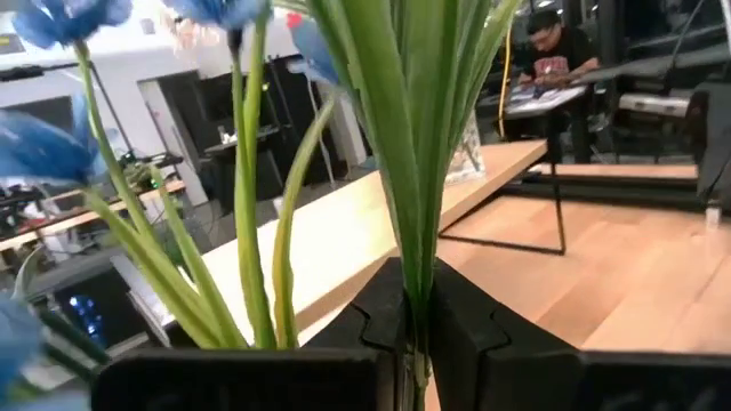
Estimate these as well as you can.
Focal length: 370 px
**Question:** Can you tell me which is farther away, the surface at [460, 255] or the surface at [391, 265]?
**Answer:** surface at [460, 255]

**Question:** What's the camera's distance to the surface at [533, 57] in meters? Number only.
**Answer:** 2.65

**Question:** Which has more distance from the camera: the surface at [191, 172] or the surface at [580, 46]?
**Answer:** surface at [191, 172]

